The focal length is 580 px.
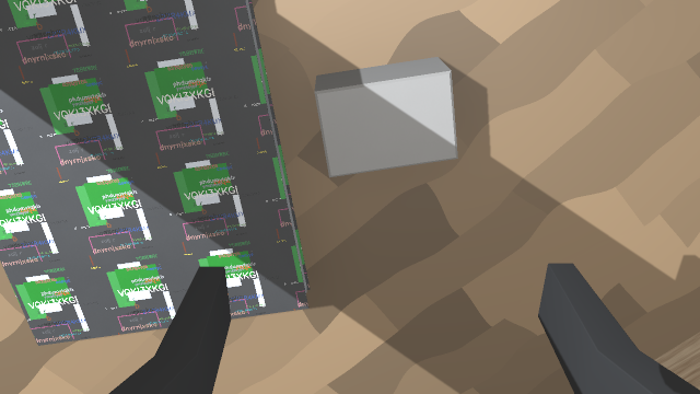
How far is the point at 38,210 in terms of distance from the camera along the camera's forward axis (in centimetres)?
29.2

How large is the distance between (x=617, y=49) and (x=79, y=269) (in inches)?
11.82

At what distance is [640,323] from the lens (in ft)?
1.16

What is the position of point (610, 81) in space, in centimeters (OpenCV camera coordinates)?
(13.3, -5.9, 29.4)

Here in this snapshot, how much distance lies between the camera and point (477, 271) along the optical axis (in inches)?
13.26

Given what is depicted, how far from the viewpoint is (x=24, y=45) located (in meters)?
0.26

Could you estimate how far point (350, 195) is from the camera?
0.32m

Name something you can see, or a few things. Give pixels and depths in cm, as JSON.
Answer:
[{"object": "book", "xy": [139, 164], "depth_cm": 28.4}, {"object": "block", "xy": [386, 116], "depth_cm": 26.0}]

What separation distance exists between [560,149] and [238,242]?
0.18m

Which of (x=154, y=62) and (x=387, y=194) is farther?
(x=387, y=194)

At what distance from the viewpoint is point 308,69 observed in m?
0.29

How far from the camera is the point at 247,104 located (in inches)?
10.77

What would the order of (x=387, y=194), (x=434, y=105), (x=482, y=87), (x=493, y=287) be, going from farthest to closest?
(x=493, y=287) > (x=387, y=194) > (x=482, y=87) > (x=434, y=105)

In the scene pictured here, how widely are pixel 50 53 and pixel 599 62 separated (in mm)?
263

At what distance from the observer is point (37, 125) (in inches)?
10.82

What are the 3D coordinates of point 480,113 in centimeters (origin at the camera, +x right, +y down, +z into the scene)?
(6.8, -4.3, 29.9)

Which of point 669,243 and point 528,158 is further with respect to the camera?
point 669,243

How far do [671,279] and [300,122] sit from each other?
238mm
